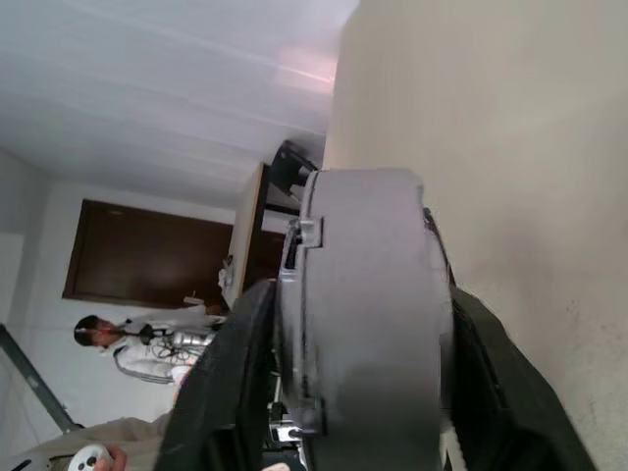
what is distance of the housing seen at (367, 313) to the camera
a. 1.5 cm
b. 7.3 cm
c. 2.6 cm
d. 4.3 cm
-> b
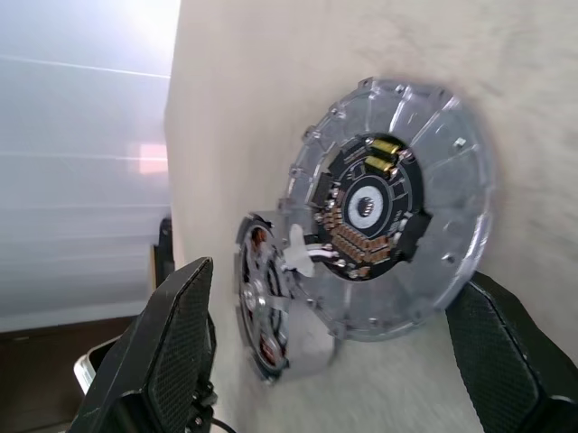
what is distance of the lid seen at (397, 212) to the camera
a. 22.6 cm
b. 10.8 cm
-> b
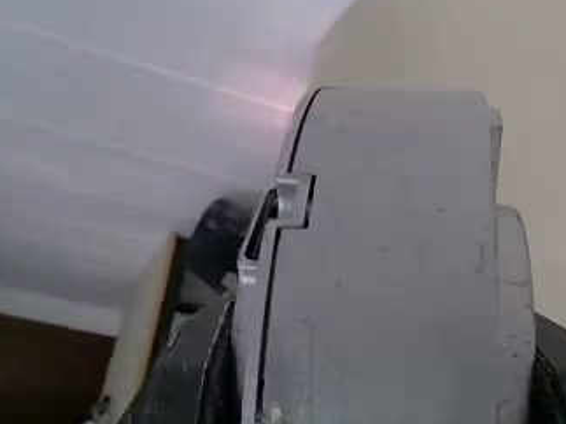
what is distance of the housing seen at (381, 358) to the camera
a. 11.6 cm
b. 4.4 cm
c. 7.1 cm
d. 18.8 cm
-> c
